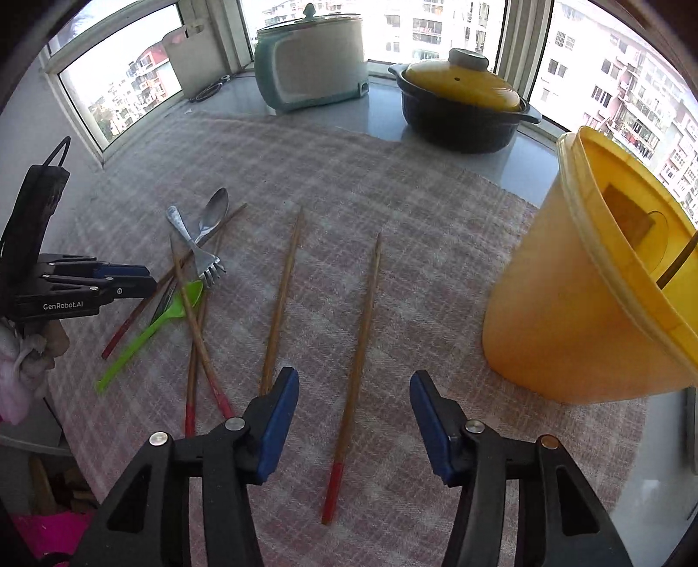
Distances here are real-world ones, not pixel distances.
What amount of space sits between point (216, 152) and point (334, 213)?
0.231 m

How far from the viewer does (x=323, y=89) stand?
304 millimetres

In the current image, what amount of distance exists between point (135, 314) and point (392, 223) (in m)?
0.263

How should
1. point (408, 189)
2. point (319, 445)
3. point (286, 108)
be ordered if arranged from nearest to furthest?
point (319, 445) < point (408, 189) < point (286, 108)

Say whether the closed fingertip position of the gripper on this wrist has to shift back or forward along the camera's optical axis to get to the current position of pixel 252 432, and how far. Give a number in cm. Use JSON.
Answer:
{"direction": "back", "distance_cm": 5.7}

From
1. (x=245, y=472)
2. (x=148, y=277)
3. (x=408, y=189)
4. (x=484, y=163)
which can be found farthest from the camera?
(x=484, y=163)

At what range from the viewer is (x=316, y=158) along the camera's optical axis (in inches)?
10.59

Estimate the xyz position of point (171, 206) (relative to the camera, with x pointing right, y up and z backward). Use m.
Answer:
(-0.224, 0.120, -0.261)

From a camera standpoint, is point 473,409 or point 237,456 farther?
point 473,409

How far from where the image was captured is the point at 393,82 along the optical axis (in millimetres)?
370

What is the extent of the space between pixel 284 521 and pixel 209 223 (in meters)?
0.275

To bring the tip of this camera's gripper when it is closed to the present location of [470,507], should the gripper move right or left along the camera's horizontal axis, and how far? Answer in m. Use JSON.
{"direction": "right", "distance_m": 0.026}

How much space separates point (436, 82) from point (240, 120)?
312 millimetres

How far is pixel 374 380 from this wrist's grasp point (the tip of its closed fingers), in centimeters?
4.8

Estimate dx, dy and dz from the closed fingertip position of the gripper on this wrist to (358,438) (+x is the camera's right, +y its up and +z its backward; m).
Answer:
(0.003, -0.050, -0.029)

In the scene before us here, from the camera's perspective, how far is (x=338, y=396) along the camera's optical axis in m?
0.170

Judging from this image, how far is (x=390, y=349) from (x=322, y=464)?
0.091 m

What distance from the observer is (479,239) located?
0.698 ft

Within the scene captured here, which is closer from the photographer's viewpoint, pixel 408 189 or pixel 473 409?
pixel 473 409

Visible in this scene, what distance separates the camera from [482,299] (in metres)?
0.191

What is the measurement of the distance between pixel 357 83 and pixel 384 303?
1.202 feet

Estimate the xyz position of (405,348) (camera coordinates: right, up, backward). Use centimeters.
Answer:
(3.7, -3.1, -18.0)

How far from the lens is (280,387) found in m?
0.096

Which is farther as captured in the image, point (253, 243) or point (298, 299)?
point (253, 243)

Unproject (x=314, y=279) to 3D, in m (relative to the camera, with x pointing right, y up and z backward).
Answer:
(-0.029, 0.019, -0.206)

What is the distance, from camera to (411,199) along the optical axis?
0.234 metres

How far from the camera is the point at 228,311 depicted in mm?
200
